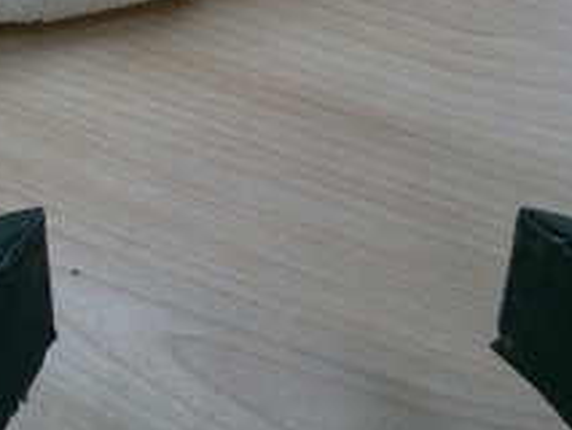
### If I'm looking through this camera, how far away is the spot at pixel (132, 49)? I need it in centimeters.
17 centimeters

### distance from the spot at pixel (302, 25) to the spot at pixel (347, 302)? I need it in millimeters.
91 millimeters

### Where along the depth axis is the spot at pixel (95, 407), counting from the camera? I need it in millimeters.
119 millimeters

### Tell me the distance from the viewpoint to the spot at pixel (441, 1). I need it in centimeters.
19 centimeters

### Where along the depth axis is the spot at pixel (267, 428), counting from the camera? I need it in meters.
0.12 meters

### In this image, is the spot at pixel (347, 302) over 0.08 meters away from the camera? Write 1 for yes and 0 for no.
1

